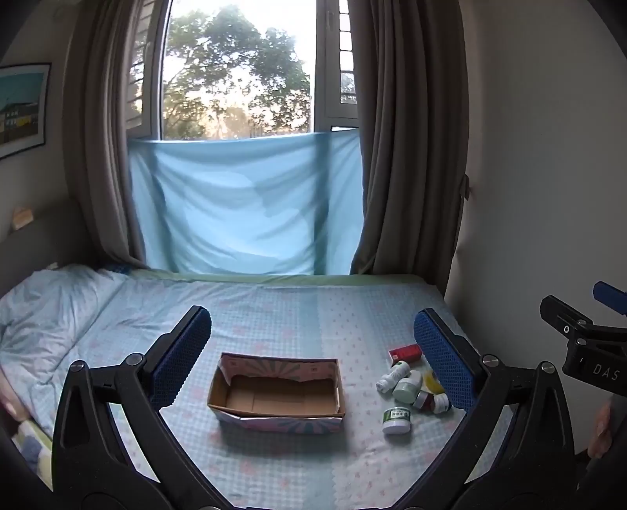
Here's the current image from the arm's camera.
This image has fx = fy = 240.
**Question:** how far away is the surface at (330, 102) from the camera in this shot
**Answer:** 99.2 cm.

**Question:** how far is it the surface at (257, 272) to the surface at (145, 166)
**Answer:** 89.8 cm.

**Question:** For this photo, is the surface at (244, 190) or the surface at (270, 313) closer to the camera?
**Answer:** The surface at (270, 313).

**Question:** Which has the larger distance to the camera, the surface at (203, 125) or the surface at (257, 272)?
**Answer:** The surface at (257, 272).

**Question:** Depth to the surface at (177, 212), please.
**Answer:** 118.0 cm.

**Question:** Quick one: depth of the surface at (145, 166)?
**Answer:** 105.5 cm.

**Question:** Compute the norm of the vector from the surface at (330, 102) to the surface at (177, 212).
**Answer:** 98.6 cm.

